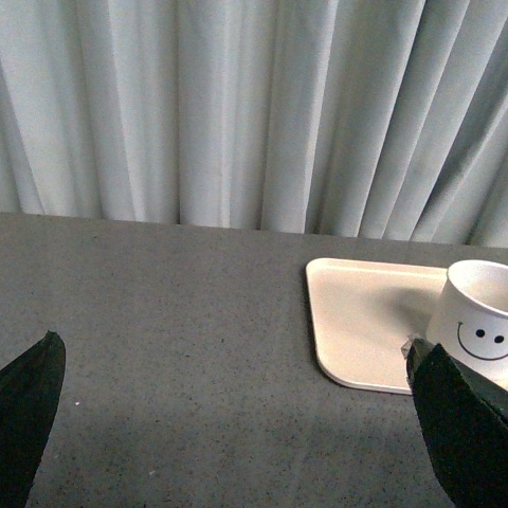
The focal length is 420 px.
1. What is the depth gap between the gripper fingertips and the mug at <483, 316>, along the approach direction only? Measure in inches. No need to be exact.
Approx. 8 in.
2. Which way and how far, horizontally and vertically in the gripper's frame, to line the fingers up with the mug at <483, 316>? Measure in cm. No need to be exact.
It's 24 cm right and 15 cm down.
